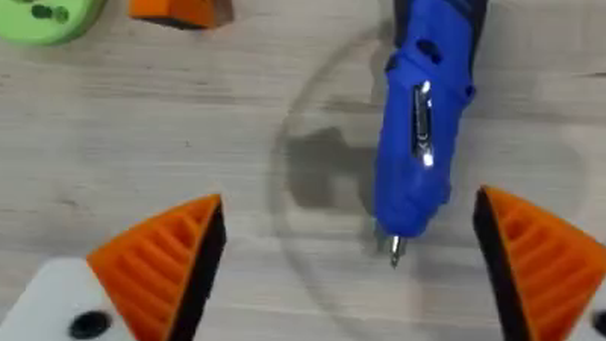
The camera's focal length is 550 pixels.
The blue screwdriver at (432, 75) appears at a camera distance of 31.7 cm.
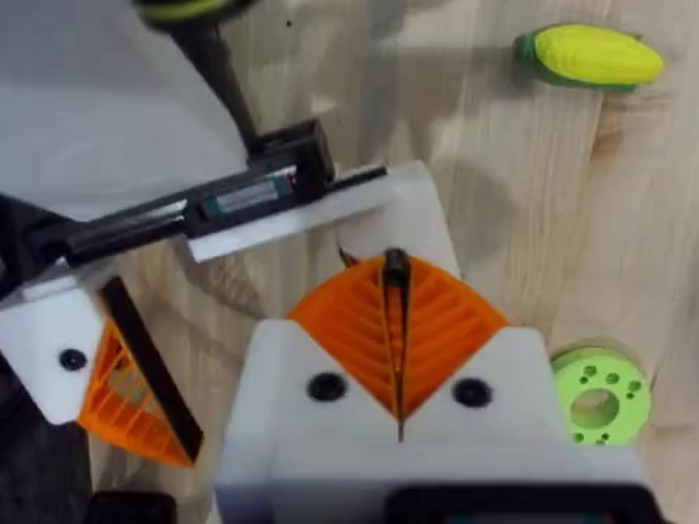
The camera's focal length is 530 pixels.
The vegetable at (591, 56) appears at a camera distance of 30.2 cm.
